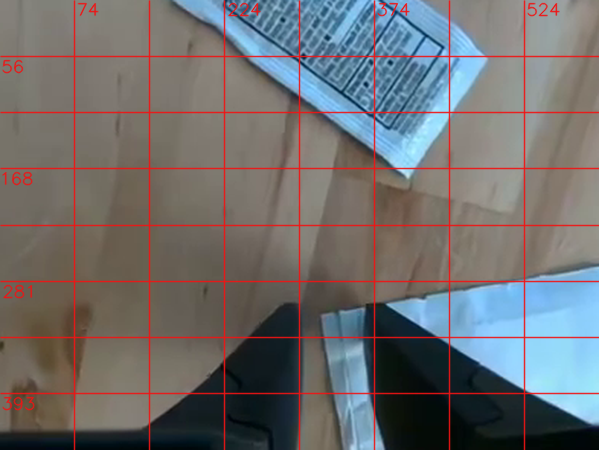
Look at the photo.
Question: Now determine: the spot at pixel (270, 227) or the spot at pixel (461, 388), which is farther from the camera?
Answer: My answer is the spot at pixel (270, 227).

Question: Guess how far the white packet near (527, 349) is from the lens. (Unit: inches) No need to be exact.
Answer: About 5 inches from the camera.

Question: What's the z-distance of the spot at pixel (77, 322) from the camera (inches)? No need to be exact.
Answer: Roughly 4 inches from the viewpoint.

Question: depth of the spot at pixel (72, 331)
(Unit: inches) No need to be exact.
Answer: 4 inches.

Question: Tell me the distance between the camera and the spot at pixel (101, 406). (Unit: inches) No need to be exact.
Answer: The camera is 4 inches from the spot at pixel (101, 406).

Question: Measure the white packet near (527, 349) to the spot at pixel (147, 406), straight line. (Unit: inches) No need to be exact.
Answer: roughly 4 inches

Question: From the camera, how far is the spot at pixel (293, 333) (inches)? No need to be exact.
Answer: It's about 3 inches away.

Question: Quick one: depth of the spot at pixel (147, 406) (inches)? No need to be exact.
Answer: Estimated at 4 inches.

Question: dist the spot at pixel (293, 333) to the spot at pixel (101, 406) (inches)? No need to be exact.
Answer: About 2 inches apart.

